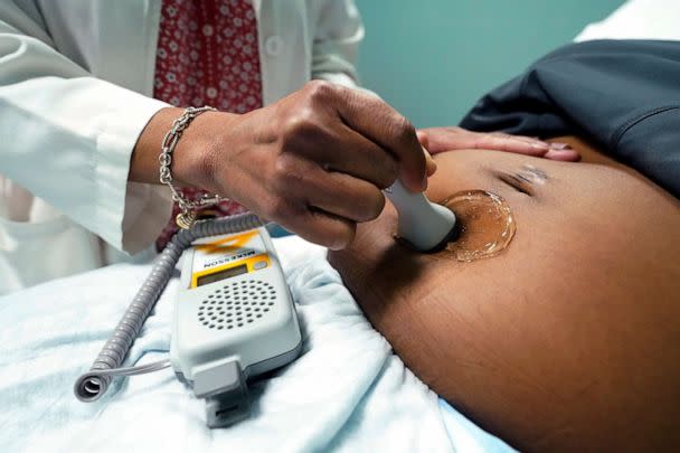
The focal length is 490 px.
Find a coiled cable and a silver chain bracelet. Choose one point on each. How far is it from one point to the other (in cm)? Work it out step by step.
Coiled cable: at (145, 304), depth ≈ 31.8 cm
Silver chain bracelet: at (167, 175), depth ≈ 31.2 cm
Offset across the image ≈ 8.6 cm
Depth offset = 31.8 - 31.2 = 0.6 cm
Straight-line distance = sqrt(offset across the image^2 + depth offset^2) = sqrt(8.6^2 + 0.6^2) = 8.6 cm
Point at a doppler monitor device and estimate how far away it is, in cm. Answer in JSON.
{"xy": [230, 321], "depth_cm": 25.4}
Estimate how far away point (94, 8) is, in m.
0.399
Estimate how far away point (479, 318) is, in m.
0.254
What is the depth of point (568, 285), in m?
0.253
